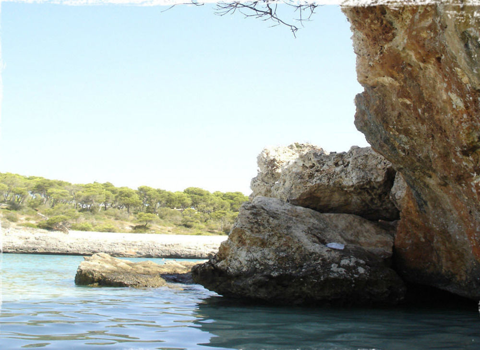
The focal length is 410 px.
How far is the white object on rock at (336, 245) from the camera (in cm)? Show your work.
Opposite edges: (326, 244), (344, 247)
Actual span ≈ 30.6 cm
Span in the image = √((344 - 326)² + (247 - 244)²) = 18 px
Depth = focal length · actual span / span in the image = 410 · 30.6 / 18 = 697.0 cm
